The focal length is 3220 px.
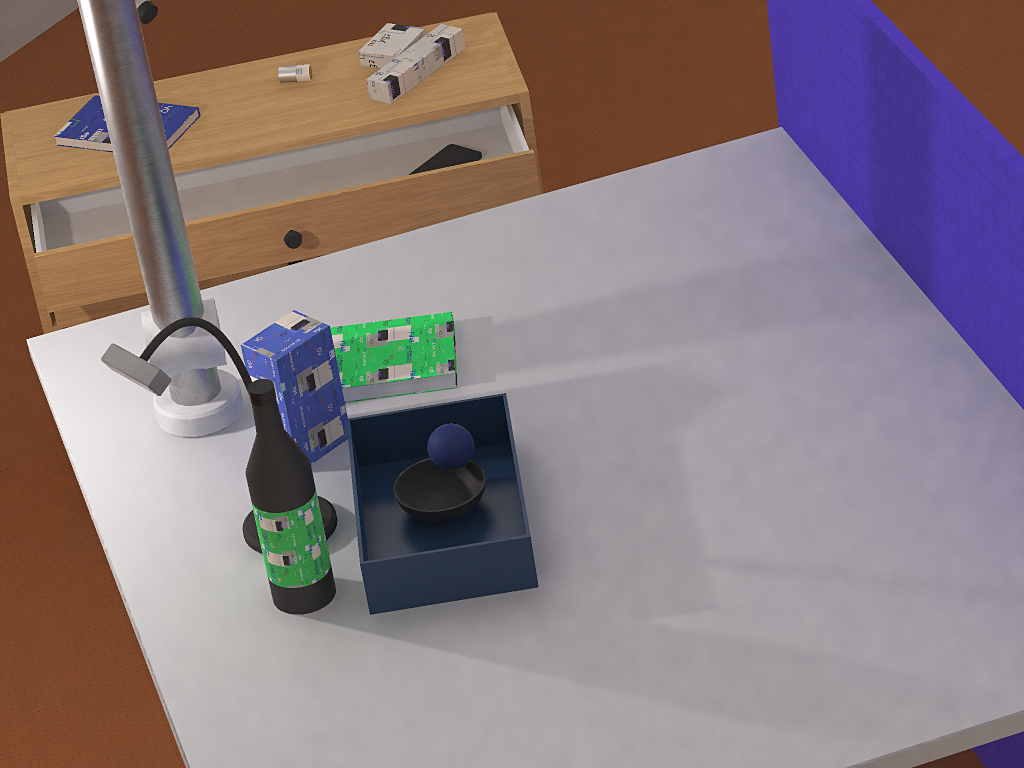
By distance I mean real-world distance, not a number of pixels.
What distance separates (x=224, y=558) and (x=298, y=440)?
0.638 ft

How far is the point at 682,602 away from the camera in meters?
3.71

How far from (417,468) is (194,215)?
3.987 ft

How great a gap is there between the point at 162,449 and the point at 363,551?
448 mm

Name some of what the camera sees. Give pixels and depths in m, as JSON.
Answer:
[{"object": "bottle", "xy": [287, 511], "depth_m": 3.695}, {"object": "bowl", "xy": [439, 490], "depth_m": 3.936}]

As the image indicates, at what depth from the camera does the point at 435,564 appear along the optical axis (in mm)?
3731

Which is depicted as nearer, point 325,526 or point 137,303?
point 325,526

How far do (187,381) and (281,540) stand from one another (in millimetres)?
437

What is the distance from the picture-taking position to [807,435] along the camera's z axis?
3944mm

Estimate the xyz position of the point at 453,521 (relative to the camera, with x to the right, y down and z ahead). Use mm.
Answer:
(-71, 166, 3887)

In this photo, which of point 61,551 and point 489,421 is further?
point 61,551

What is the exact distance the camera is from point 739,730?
3.51 meters

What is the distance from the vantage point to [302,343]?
12.945 feet

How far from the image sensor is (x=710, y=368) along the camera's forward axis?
409.0 centimetres

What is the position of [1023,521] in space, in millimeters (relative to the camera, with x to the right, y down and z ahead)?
(596, 160, 3748)

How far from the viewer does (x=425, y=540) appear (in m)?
3.86

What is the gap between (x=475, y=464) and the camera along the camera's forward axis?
12.849 ft

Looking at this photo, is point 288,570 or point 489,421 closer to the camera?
point 288,570
